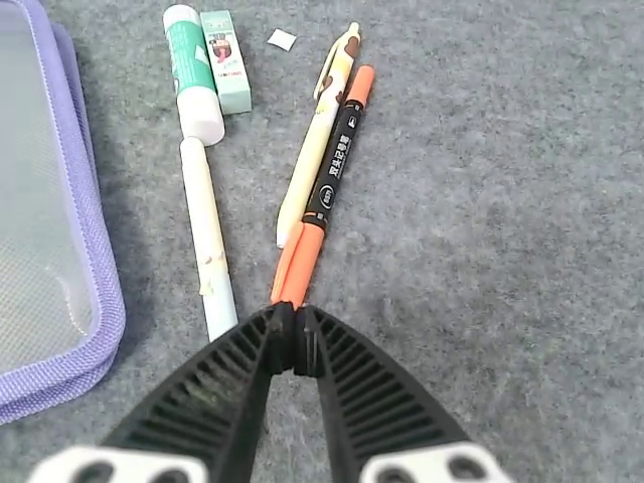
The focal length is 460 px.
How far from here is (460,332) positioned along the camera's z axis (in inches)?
7.21

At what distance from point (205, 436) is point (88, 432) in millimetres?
115

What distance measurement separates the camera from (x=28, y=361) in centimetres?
17.1

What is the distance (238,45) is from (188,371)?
20.4cm

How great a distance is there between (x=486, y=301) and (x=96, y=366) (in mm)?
155

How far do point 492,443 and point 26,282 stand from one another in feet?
0.625

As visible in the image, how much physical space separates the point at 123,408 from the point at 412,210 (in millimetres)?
143

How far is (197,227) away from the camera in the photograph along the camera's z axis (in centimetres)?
19.6

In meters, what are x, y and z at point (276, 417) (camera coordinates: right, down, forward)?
(-0.015, 0.067, 0.170)

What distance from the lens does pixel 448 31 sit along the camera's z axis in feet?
0.822

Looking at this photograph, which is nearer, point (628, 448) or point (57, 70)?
point (628, 448)

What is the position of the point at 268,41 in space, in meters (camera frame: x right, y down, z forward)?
(-0.027, -0.107, 0.252)

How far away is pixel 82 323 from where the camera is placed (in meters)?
0.179

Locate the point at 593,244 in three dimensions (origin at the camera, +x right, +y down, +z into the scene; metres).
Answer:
(0.118, 0.003, 0.197)

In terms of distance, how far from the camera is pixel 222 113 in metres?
0.228

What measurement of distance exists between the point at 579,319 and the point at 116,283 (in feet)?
0.612

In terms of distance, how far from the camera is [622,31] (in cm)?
24.6

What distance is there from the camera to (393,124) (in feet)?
0.744

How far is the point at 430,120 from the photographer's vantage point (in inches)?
8.93

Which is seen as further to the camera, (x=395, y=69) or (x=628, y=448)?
(x=395, y=69)
